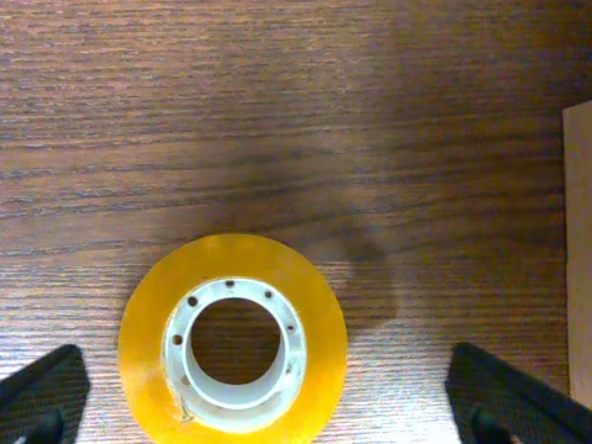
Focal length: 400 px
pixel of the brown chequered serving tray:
Brown chequered serving tray not visible
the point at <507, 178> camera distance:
0.123 m
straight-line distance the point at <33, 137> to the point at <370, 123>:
0.095 m
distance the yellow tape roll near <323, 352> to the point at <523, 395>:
0.041 m
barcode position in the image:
No barcode visible
